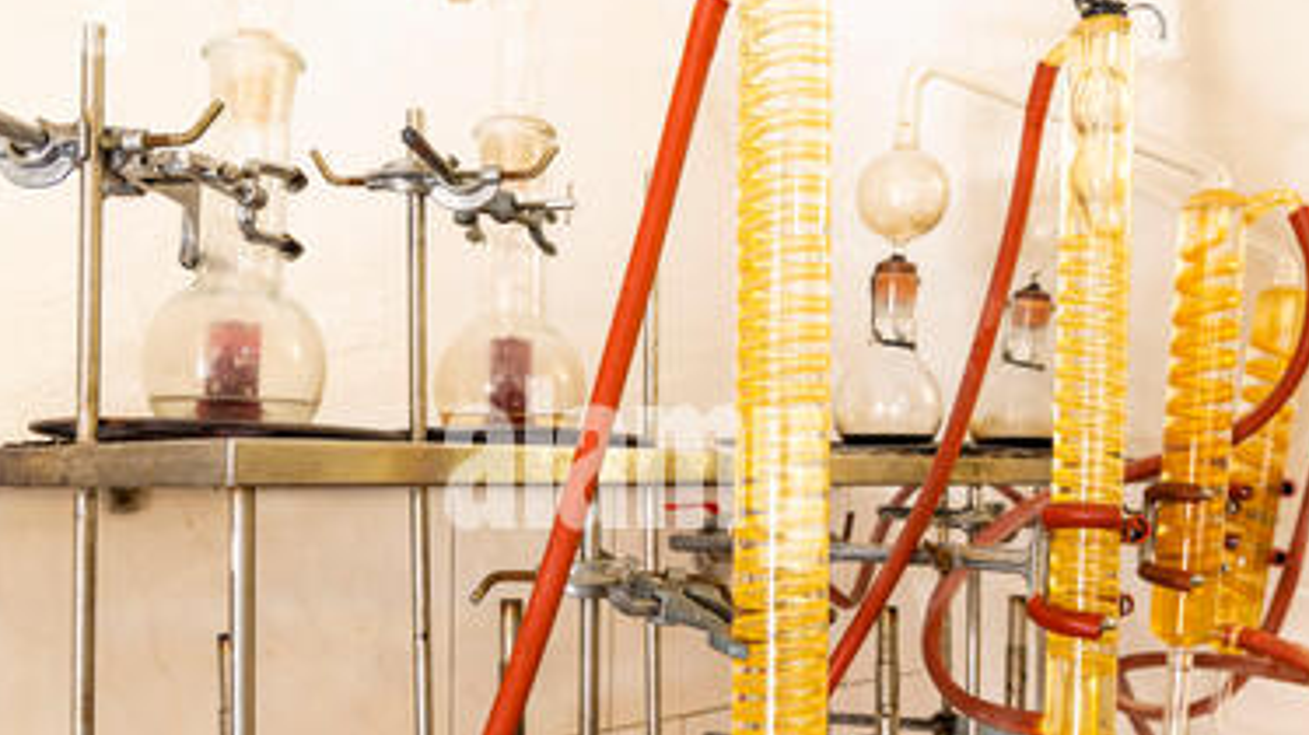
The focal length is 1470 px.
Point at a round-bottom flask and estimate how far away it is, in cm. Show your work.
Pixel: (509, 351)
Edges: (509, 425), (516, 229)
Span in the image = sqrt((516 - 509)^2 + (425 - 229)^2) = 196 px
True span: about 12.8 cm
Distance from the camera = focal length * true span / span in the image = 1470 * 12.8 / 196 = 96.0 cm
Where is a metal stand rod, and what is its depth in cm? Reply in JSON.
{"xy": [89, 509], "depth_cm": 81.5}
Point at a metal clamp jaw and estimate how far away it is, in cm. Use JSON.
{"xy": [117, 155], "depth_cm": 79.5}
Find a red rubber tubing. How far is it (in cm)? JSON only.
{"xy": [565, 516], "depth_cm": 76.8}
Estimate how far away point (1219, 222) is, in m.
1.117
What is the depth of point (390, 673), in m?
1.179
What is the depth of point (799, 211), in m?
0.756
